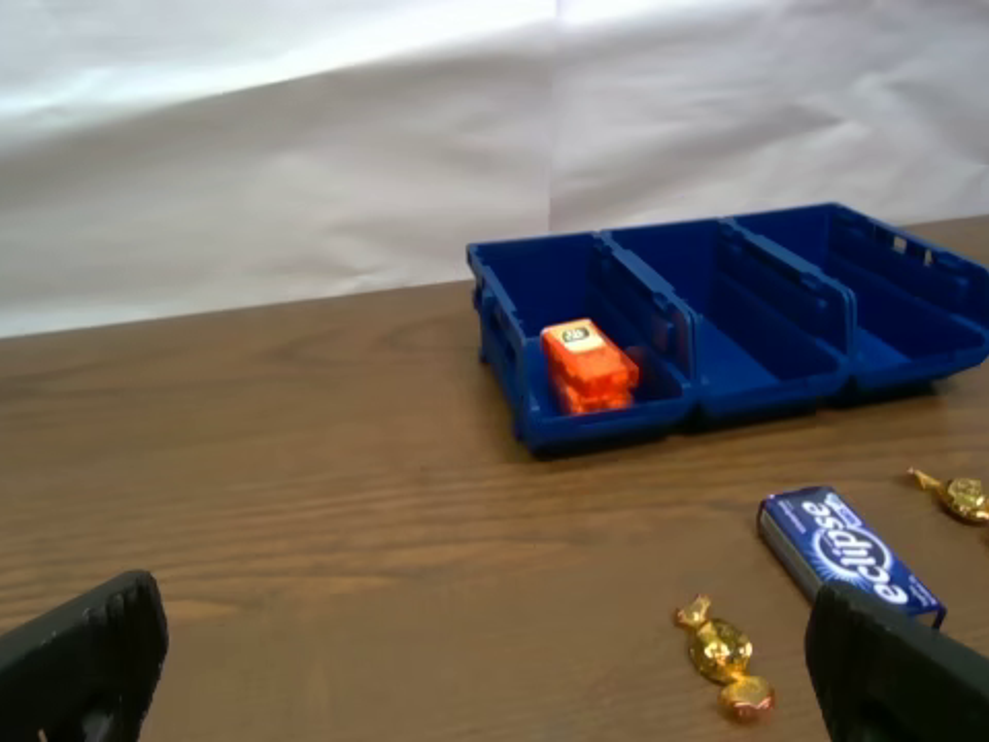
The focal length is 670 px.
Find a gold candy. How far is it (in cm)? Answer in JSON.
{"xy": [718, 646], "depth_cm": 27.1}
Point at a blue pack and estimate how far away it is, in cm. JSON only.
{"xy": [827, 547], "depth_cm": 29.7}
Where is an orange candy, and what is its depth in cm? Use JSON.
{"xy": [594, 369], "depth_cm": 39.7}
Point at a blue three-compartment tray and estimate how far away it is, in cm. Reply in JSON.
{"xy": [777, 310], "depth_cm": 44.5}
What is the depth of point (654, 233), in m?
0.499
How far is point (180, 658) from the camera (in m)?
0.291
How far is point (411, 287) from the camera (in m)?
0.627
